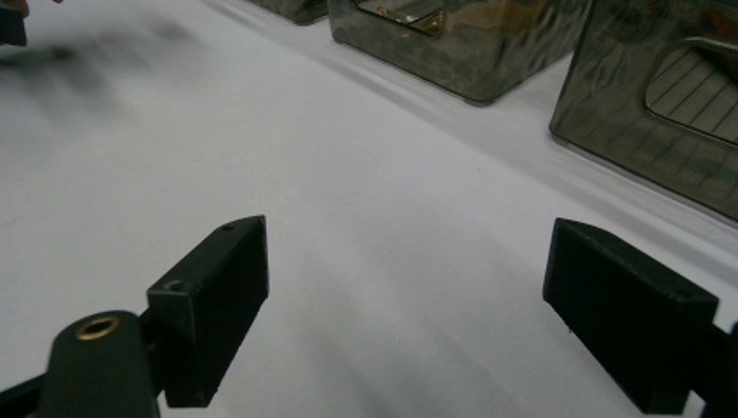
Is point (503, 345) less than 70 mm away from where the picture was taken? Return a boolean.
False
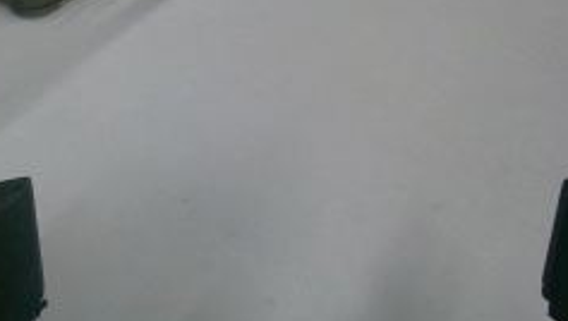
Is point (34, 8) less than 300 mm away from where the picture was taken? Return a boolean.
True
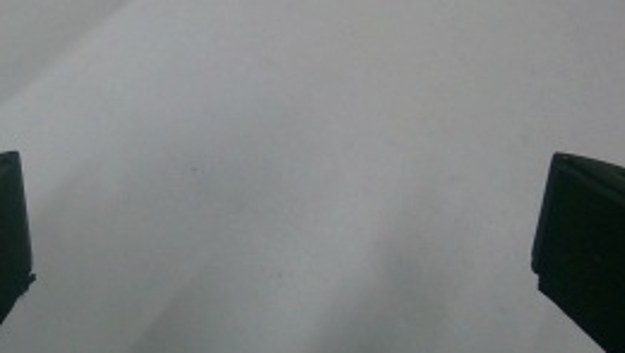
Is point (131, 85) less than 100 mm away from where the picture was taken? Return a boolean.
False
